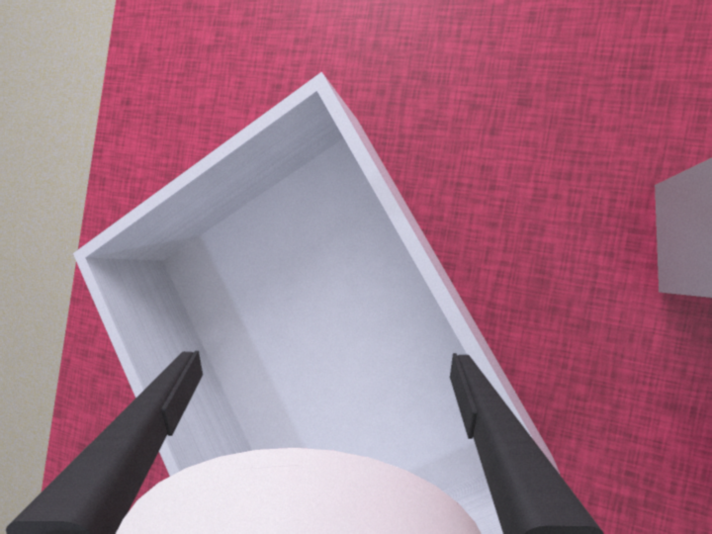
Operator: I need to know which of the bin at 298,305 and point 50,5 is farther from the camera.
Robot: point 50,5
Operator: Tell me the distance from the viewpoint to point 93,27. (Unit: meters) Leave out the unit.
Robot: 1.400
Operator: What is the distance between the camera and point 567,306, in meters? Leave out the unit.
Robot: 0.259
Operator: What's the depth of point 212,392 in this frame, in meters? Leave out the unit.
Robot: 0.306
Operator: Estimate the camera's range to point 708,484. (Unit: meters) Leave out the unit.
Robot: 0.238
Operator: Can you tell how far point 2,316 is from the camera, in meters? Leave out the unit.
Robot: 1.491
